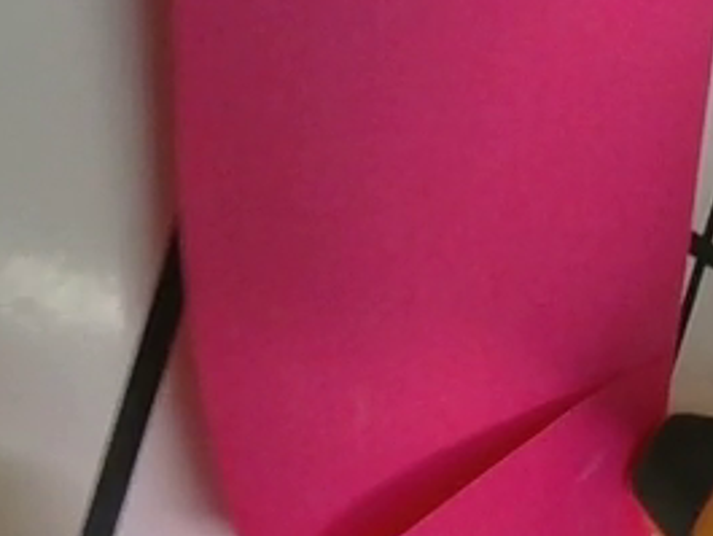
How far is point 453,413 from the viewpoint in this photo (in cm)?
13.3

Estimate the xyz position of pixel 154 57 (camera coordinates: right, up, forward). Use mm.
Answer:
(-18, 19, 100)

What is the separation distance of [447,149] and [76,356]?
0.162ft

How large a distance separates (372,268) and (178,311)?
24 millimetres

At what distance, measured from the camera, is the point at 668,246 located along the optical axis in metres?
0.16

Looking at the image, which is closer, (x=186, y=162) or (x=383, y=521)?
(x=186, y=162)

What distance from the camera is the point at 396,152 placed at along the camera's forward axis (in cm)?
11.9

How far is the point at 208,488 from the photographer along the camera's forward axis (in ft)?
0.37

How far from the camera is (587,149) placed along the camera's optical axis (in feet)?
0.47

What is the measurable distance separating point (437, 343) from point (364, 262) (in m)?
0.02

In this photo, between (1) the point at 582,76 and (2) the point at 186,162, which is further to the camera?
(1) the point at 582,76

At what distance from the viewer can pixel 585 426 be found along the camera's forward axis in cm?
15.5

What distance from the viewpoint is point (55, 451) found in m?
0.10

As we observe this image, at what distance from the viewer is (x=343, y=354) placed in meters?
0.12

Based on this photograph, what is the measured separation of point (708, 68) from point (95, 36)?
0.10 m

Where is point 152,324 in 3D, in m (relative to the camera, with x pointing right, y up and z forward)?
(-0.019, -0.006, 0.104)

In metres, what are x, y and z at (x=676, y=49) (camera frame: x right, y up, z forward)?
(0.047, 0.032, 0.154)

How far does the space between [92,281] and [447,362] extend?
4.8cm

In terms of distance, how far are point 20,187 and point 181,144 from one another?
0.60 inches

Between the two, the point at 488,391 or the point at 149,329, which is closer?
the point at 149,329

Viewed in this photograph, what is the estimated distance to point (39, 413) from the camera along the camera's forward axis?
0.321 feet
